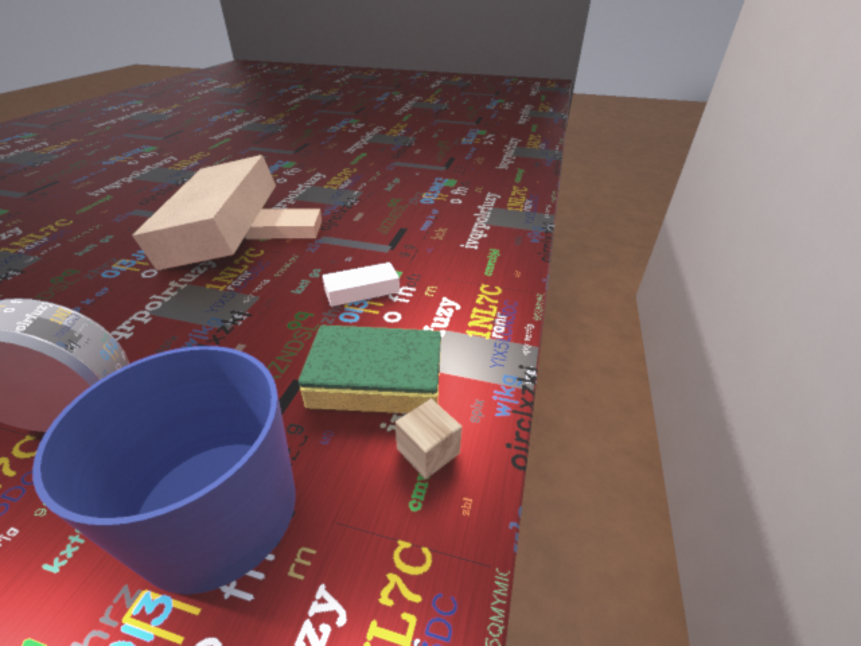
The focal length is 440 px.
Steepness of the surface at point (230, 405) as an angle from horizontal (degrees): 86
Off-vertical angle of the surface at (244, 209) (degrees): 12
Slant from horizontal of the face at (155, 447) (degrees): 85
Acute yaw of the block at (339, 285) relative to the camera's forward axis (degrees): 68
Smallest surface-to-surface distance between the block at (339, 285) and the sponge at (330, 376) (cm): 6
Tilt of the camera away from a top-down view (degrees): 51
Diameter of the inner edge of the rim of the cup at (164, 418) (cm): 9
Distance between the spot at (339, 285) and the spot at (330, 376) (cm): 12
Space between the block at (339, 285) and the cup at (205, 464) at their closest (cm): 15
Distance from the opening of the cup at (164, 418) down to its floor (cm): 7
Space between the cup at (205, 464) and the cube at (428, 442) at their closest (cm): 6
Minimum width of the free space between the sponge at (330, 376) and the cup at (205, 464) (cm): 4
